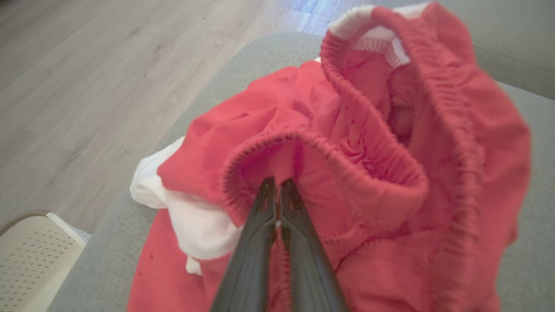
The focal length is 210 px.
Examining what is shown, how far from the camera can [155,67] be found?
779mm

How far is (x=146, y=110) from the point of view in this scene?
2.252 ft

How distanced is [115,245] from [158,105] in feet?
2.196

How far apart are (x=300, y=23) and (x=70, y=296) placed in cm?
108.1

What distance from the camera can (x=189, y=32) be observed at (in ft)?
2.891

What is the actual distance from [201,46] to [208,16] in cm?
21.7

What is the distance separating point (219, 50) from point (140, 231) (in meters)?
0.866

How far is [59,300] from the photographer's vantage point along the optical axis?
0.442ft

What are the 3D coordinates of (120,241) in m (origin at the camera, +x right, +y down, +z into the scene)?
(-0.112, 0.054, 0.147)

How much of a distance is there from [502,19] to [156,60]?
0.972 metres

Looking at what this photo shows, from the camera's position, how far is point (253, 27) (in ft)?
2.955

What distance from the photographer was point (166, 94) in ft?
2.352

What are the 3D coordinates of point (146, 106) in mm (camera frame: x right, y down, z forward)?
(-437, -198, 693)

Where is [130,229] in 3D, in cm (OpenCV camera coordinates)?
(-10.8, 4.6, 15.1)

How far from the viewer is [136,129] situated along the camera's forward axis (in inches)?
25.54

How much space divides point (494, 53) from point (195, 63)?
2.740 feet

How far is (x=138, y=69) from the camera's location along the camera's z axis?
30.54 inches

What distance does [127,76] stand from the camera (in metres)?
0.761
